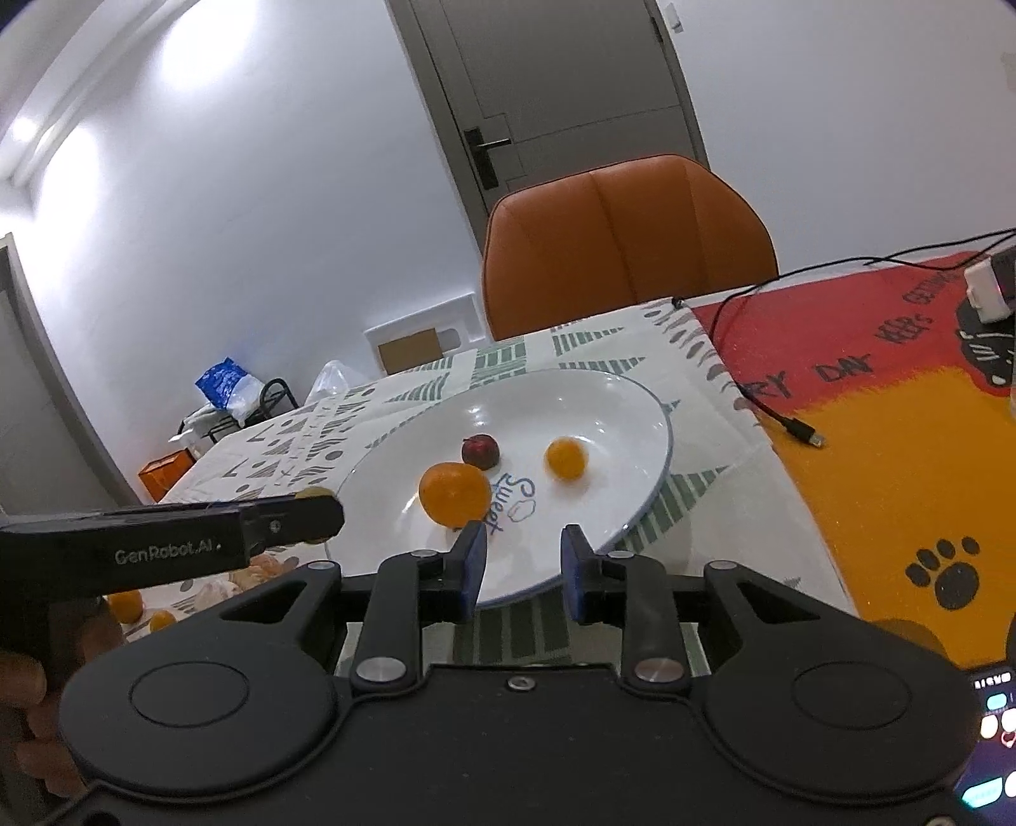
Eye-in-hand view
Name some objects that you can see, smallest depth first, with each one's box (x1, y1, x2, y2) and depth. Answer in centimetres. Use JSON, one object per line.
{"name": "black USB cable", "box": [708, 227, 1016, 448], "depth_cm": 25.5}
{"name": "orange fruit", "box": [418, 462, 492, 529], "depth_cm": 26.4}
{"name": "orange fruit", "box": [545, 437, 587, 482], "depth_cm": 27.8}
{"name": "white oval plate", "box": [328, 369, 672, 606], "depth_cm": 27.8}
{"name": "dark red fruit", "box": [461, 434, 500, 471], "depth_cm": 31.9}
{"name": "brown leather chair", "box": [482, 155, 777, 340], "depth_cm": 73.0}
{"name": "gray door", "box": [410, 0, 702, 210], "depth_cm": 136.1}
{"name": "white plastic bag", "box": [305, 360, 350, 405], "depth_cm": 171.0}
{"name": "blue plastic packet", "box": [195, 358, 248, 410], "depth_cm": 174.7}
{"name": "white plastic bag", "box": [227, 374, 264, 427], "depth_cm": 177.5}
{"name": "orange box", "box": [138, 450, 195, 502], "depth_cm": 206.5}

